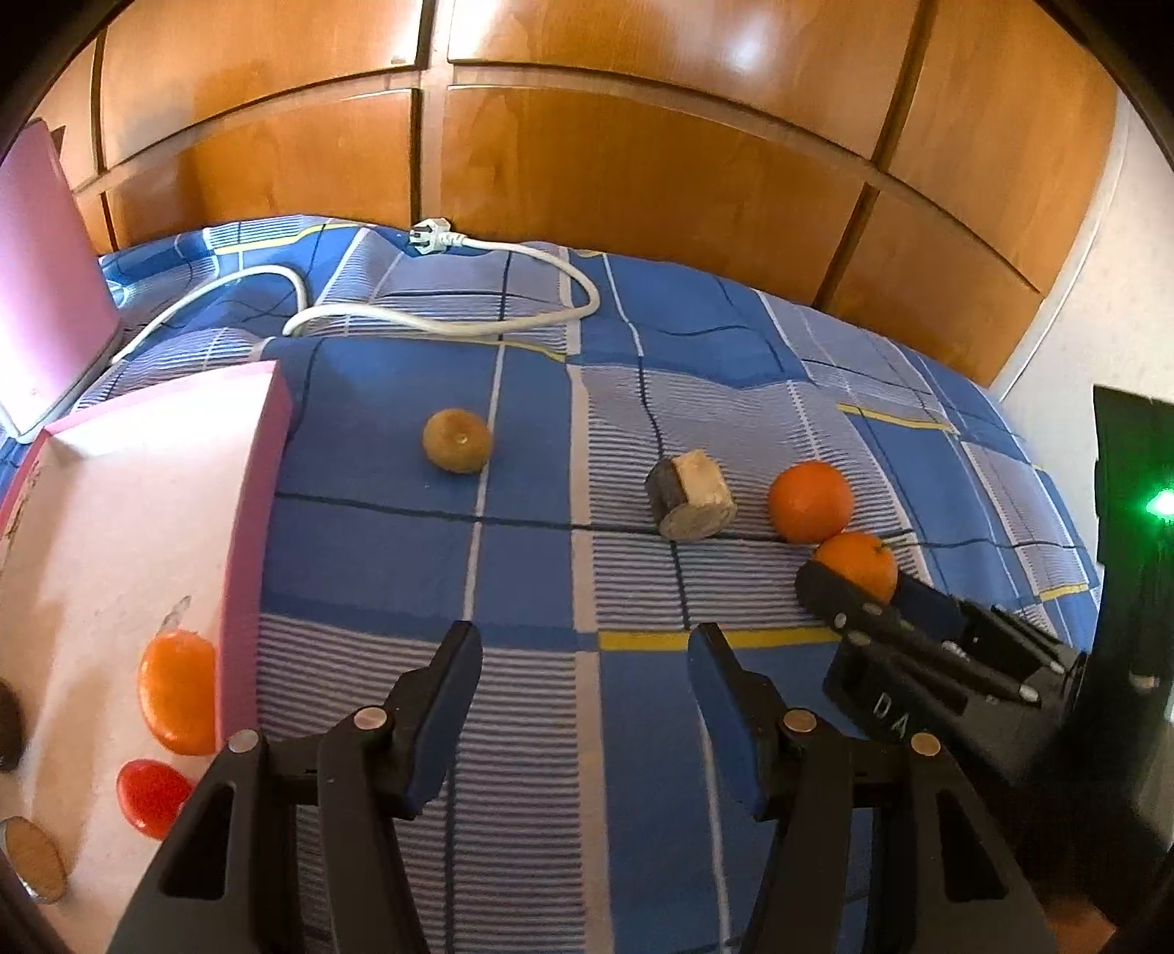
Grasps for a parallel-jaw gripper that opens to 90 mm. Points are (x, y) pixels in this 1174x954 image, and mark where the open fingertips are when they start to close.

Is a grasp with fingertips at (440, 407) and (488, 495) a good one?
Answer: Yes

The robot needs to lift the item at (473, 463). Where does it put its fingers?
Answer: [[414, 510], [489, 397]]

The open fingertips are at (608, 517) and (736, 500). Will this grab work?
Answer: Yes

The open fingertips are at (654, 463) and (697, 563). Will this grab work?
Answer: Yes

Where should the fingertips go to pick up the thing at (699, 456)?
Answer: [[609, 475], [751, 552]]

